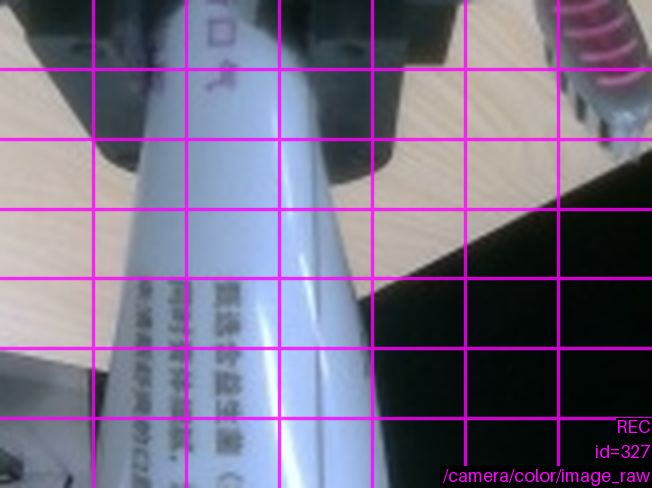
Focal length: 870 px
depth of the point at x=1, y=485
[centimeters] 267.4 cm
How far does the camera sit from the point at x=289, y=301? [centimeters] 8.1 cm
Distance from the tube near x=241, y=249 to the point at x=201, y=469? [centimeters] 2.0 cm
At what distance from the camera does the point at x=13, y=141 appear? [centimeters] 38.3 cm
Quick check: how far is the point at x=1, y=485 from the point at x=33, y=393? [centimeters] 56.7 cm
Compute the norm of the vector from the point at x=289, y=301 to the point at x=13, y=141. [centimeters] 33.4 cm
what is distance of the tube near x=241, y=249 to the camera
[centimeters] 8.1 cm
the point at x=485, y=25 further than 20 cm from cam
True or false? true
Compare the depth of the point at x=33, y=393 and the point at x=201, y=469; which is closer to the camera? the point at x=201, y=469
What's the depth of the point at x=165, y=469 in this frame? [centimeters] 7.8 cm
